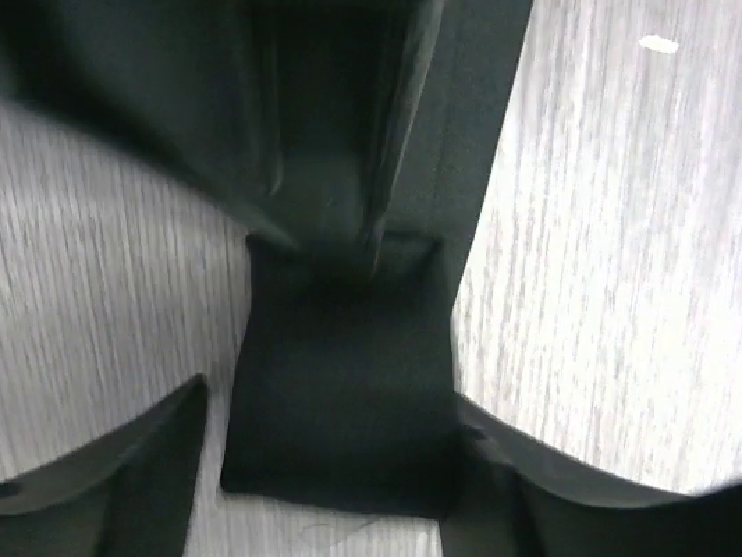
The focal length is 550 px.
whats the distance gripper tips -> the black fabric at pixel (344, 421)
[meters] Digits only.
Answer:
0.032
